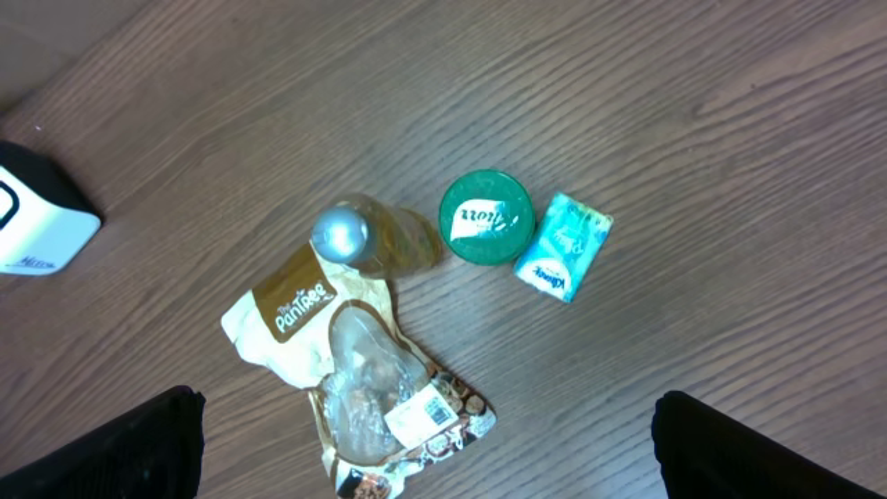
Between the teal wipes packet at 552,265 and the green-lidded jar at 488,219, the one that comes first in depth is the green-lidded jar.
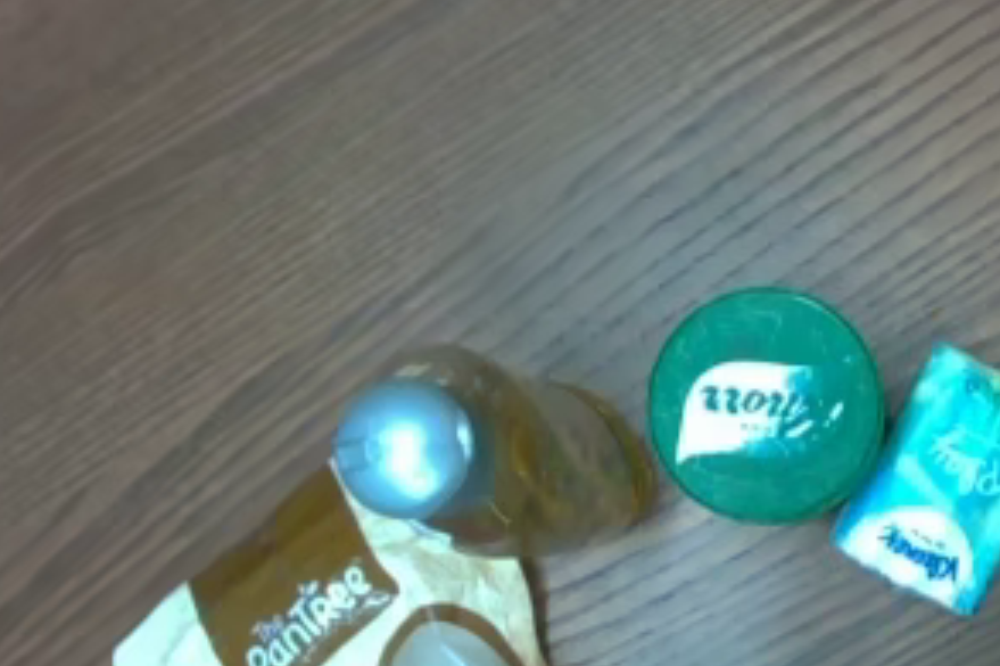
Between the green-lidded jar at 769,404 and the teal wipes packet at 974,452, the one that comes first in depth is the green-lidded jar.
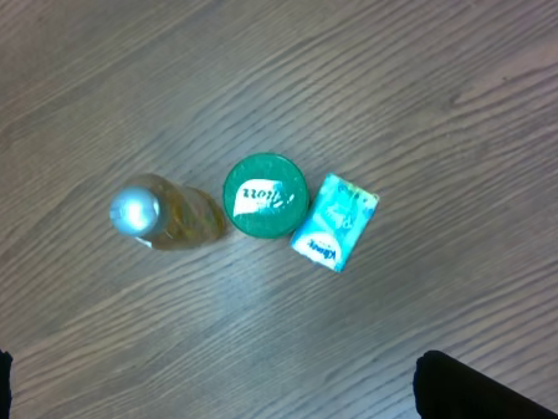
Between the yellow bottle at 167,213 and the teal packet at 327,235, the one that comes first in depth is the yellow bottle.
